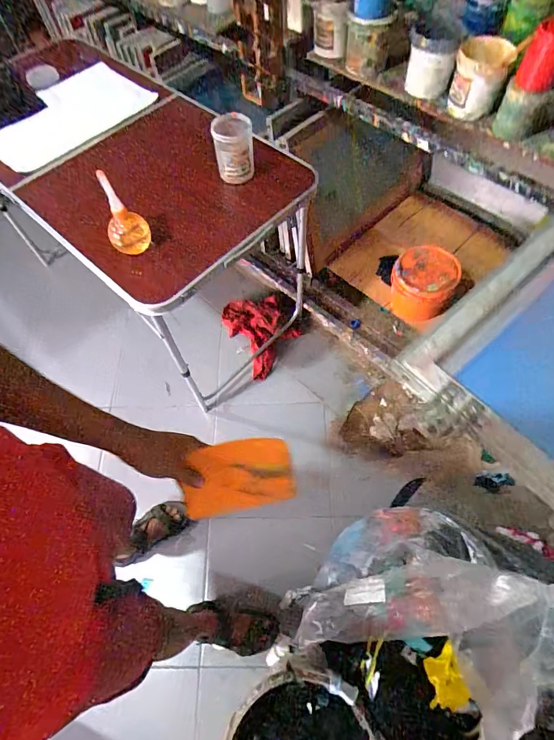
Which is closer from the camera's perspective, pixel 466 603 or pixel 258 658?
pixel 466 603

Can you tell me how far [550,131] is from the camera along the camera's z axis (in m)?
0.919

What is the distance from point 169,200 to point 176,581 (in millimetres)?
1153

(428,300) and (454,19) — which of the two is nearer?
(454,19)

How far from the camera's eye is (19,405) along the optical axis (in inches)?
18.18

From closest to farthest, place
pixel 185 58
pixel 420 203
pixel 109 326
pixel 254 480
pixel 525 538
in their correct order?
pixel 254 480 → pixel 525 538 → pixel 185 58 → pixel 420 203 → pixel 109 326

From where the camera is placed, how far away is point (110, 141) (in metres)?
1.121

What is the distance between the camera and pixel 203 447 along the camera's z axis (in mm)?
508

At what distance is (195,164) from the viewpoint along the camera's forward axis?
1066 millimetres

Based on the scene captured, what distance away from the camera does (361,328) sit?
150.8 cm

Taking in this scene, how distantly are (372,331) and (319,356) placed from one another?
0.219 m

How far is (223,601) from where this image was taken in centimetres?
121.9

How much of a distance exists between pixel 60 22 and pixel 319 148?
1187 mm

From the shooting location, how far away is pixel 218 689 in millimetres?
1103

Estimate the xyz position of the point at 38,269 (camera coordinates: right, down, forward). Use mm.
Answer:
(-1010, -424, 1701)

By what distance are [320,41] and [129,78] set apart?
0.591 m

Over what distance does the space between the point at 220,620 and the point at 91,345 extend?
1.209 meters

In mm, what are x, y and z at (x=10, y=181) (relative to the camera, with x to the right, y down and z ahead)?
(-741, -521, 1115)

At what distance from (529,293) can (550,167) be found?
0.520 metres

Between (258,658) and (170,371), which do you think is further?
(170,371)

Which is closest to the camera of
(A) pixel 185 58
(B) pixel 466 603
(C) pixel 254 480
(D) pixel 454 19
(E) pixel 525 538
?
(C) pixel 254 480

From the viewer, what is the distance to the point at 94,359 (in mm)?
1736

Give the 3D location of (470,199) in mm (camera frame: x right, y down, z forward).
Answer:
(762, -673, 1591)
